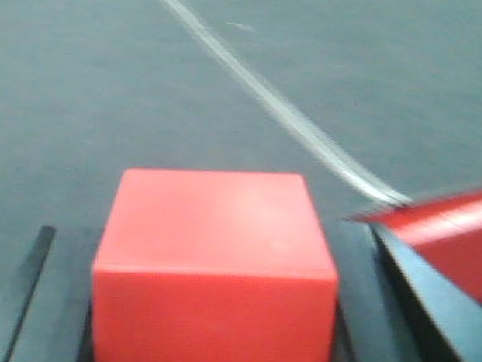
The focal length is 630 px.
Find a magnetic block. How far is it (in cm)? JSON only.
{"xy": [214, 288], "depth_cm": 8.3}
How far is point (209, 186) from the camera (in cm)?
10.5
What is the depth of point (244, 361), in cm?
8.6
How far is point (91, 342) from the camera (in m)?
0.091
